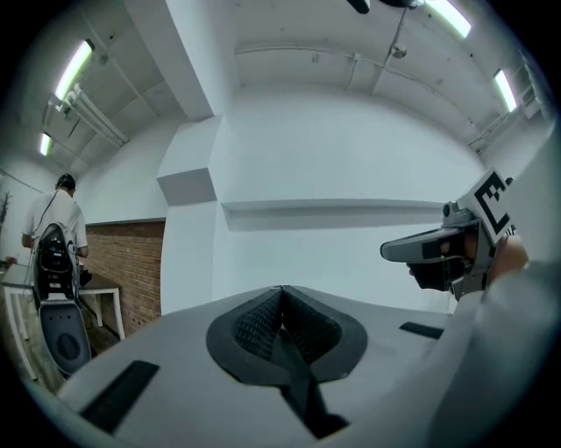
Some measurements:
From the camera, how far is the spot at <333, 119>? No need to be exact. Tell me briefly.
The distance between the lens and the spot at <333, 119> is 100 centimeters.

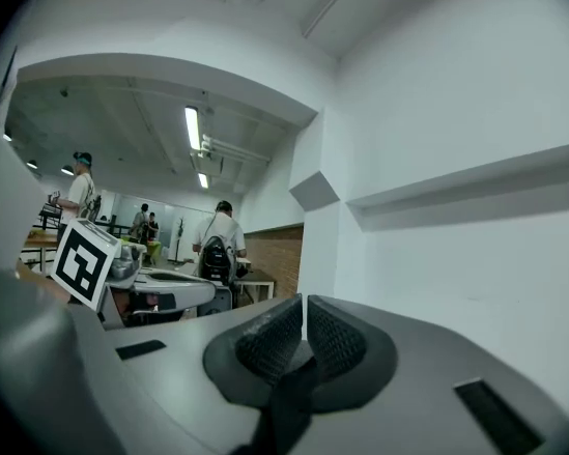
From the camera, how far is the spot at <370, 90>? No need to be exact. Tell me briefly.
The distance between the lens and the spot at <370, 90> is 72 centimeters.

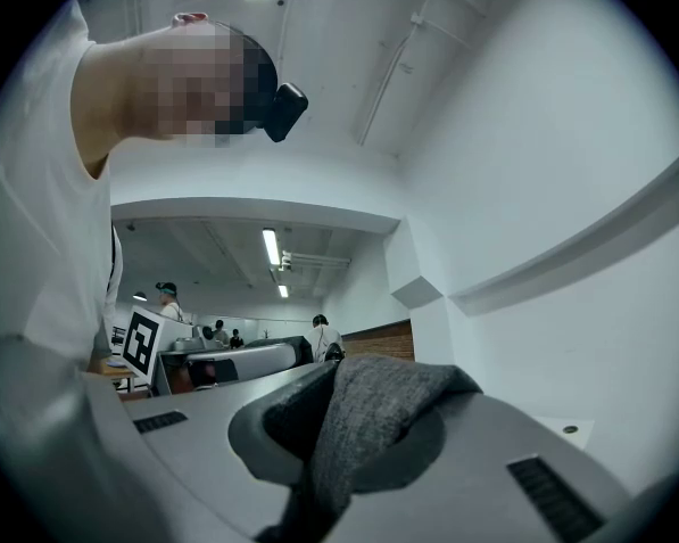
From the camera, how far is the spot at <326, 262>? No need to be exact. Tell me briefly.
The distance between the lens and the spot at <326, 262> is 356 centimeters.

